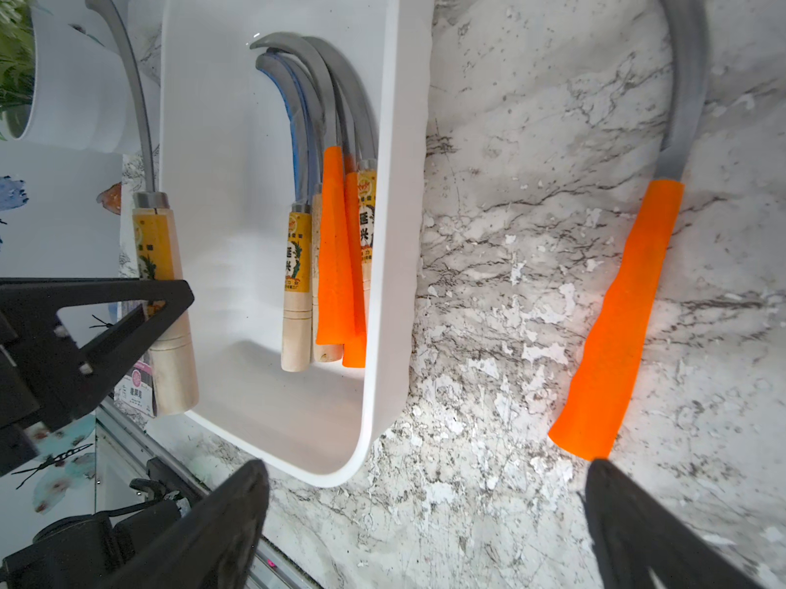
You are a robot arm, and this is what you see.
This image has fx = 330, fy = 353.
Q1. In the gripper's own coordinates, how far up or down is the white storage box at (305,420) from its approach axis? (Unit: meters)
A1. The up/down offset of the white storage box at (305,420) from the tool axis, in the gripper's frame, is 0.119 m down.

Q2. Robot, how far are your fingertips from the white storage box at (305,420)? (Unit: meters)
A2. It's 0.201 m.

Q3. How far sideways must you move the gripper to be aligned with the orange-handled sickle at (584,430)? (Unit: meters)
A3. Roughly 0.090 m to the right for the orange-handled sickle at (584,430).

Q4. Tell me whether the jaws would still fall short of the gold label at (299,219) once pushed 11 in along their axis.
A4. no

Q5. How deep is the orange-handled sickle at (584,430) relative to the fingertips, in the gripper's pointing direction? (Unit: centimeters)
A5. Approx. 6.9 cm.

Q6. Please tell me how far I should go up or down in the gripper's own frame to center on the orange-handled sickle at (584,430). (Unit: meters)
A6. The up/down offset of the orange-handled sickle at (584,430) from the tool axis, in gripper coordinates, is 0.057 m down.

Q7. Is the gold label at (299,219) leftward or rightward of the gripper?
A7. Easy: left.

